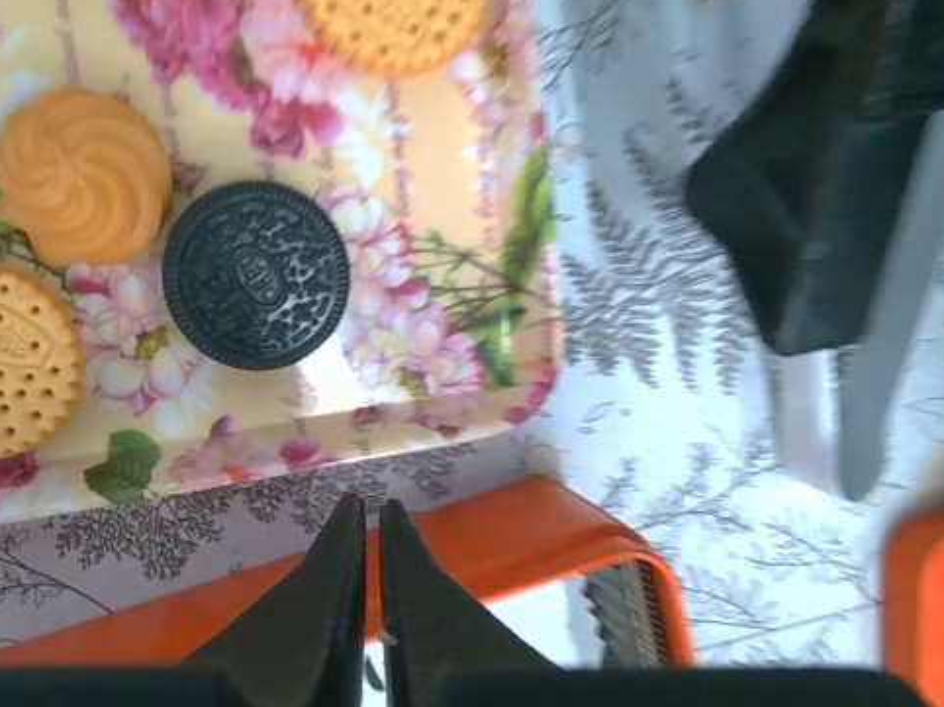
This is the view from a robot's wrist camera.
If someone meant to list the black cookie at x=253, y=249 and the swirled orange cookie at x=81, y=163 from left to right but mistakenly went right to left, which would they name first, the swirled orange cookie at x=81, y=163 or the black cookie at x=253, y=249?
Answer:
the black cookie
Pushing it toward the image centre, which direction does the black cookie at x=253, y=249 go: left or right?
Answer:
right
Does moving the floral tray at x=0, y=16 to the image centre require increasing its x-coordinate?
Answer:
yes
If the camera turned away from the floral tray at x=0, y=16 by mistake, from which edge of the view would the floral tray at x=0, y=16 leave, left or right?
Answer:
left
